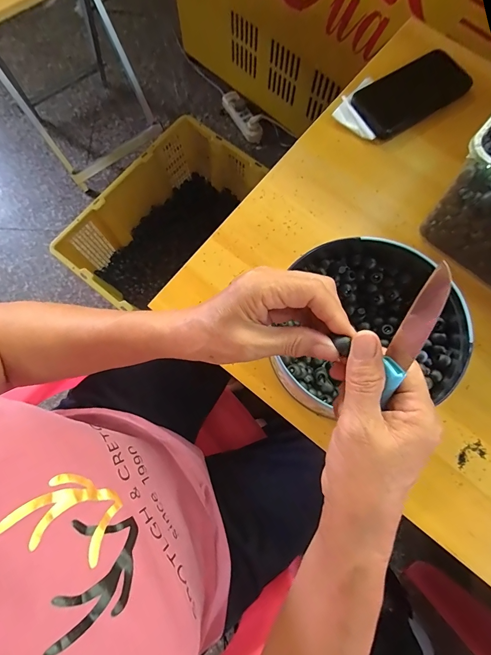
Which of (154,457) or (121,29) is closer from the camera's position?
(154,457)

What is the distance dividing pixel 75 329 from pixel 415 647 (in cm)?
66.1

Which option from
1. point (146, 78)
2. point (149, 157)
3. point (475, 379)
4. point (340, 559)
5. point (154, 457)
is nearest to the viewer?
point (340, 559)

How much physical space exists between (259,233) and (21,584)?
0.387m

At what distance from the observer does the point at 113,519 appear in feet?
0.676

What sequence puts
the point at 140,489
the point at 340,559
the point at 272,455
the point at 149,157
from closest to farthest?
the point at 340,559 < the point at 140,489 < the point at 272,455 < the point at 149,157

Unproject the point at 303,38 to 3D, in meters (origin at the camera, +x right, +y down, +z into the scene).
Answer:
(0.137, -0.687, 0.792)

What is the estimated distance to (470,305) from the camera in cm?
40.0

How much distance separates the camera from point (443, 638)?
2.499 ft

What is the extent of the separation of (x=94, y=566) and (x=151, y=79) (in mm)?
1449

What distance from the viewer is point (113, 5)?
47.54 inches

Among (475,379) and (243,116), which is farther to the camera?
(243,116)

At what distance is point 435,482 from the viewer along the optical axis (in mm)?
354

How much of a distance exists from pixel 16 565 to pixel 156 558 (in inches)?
3.28

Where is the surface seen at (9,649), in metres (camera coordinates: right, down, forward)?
(-0.105, 0.143, 0.140)

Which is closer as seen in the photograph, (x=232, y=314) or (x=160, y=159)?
(x=232, y=314)

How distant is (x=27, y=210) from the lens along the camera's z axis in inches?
39.34

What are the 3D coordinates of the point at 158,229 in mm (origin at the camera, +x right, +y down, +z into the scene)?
(-248, -276, 926)

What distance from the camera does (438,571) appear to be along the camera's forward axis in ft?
2.444

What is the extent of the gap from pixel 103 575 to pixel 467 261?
1.514ft

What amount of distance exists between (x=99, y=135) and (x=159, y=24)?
441 mm

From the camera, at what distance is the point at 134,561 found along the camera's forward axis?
197 mm

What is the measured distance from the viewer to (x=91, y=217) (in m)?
0.748
